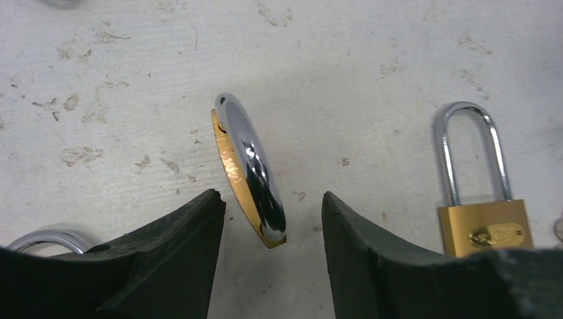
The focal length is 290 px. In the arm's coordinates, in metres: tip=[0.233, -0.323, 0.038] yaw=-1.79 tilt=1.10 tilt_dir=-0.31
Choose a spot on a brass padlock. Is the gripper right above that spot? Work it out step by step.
Brass padlock: pixel (481, 226)
Going straight down, the gripper lands at: (264, 199)
Error right in the picture ≈ 0.136 m
Error up in the picture ≈ -0.015 m
Picture right, in the arm's axes = (cos(yaw), sin(yaw)) = (cos(-1.79), sin(-1.79)) = (-0.217, -0.976)
Picture up, in the arm's axes = (-sin(yaw), cos(yaw)) = (0.976, -0.217)
Move = error right * picture right + error up * picture up = 0.136 * (-0.217, -0.976) + (-0.015) * (0.976, -0.217) = (-0.044, -0.129) m
Target = tip + move = (0.233, -0.323) + (-0.044, -0.129) = (0.189, -0.452) m
Length of the move = sqrt((-0.044)^2 + (-0.129)^2) = 0.136 m
Lined up (within 0.02 m)? 0.136 >= 0.02, so no
